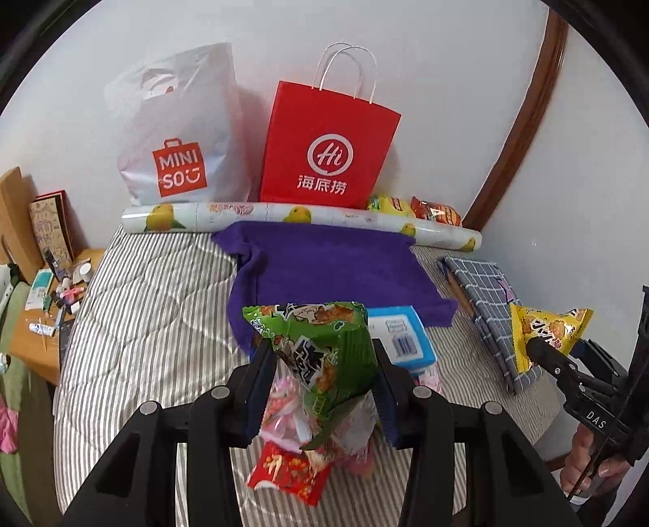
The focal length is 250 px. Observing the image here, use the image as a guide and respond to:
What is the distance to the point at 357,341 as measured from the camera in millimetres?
89

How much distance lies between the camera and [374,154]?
42.3 centimetres

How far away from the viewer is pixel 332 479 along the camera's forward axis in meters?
0.200

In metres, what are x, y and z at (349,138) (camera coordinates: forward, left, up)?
(0.389, -0.053, 0.255)

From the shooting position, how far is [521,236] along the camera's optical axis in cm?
56.7

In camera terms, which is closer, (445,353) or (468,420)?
(468,420)

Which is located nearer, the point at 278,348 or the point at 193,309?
the point at 278,348

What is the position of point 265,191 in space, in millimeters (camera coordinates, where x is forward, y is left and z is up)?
(447, 102, 172)

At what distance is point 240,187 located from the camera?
0.423m

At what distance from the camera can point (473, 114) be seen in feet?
1.509

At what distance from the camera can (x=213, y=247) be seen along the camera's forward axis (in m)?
0.395

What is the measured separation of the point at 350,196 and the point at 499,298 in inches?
16.59

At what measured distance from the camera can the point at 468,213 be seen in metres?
0.732

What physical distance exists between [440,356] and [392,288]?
14.5 cm

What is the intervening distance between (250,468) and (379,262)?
1.319 ft

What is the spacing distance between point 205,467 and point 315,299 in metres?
0.324

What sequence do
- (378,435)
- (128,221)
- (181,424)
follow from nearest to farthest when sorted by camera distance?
(181,424), (378,435), (128,221)

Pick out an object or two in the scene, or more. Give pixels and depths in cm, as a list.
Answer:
- checked cloth (486,295): 46.2 cm
- green packet (325,352): 9.0 cm
- bed (141,324): 26.3 cm
- red packet (283,474): 18.0 cm
